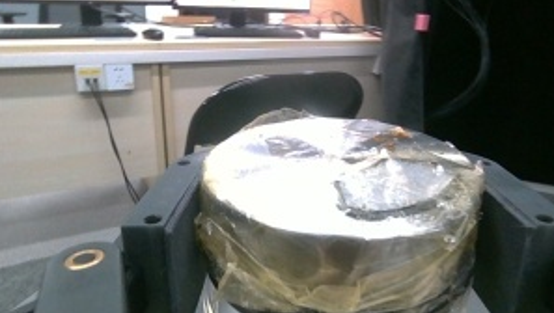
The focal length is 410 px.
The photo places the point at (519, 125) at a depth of 139 centimeters.
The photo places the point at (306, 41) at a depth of 165 centimeters.
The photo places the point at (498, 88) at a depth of 143 centimeters.
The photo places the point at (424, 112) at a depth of 155 centimeters.
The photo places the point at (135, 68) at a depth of 141 centimeters.
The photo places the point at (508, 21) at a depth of 136 centimeters.
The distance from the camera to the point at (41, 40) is 138 centimeters.
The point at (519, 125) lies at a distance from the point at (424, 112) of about 33 centimeters.
